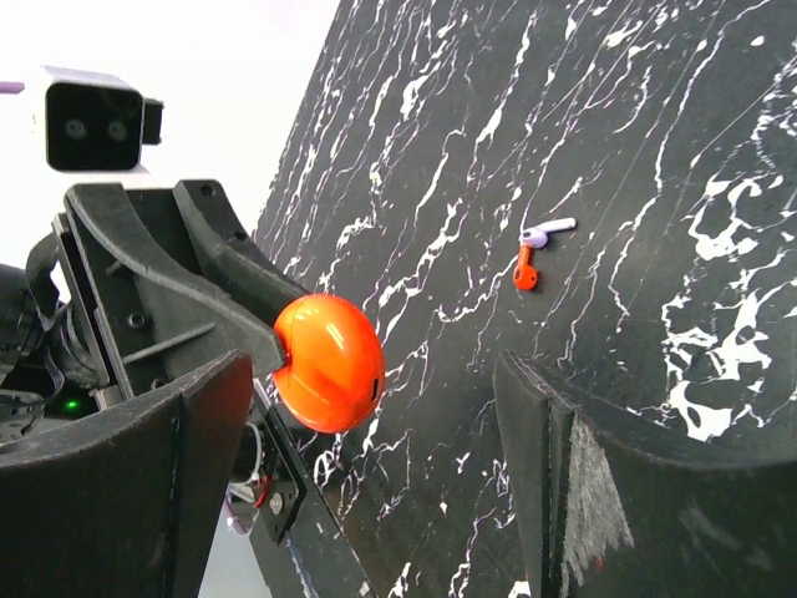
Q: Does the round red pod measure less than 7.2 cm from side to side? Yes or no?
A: yes
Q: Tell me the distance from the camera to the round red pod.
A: 16.5 cm
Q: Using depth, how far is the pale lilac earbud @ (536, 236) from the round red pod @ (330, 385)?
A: 18.6 cm
